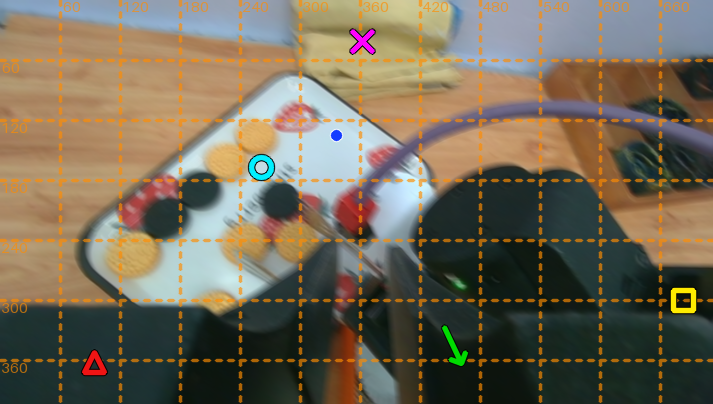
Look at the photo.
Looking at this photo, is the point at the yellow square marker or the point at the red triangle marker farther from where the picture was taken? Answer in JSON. {"result": "point at the yellow square marker"}
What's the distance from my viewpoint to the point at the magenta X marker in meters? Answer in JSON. {"result_m": 0.531}
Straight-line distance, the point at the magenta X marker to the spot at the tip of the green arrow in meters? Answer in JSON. {"result_m": 0.549}
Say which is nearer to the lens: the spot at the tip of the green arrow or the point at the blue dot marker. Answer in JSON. {"result": "spot at the tip of the green arrow"}
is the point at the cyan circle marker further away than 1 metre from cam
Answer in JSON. {"result": false}
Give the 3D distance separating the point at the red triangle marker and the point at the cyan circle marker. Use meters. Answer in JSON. {"result_m": 0.436}
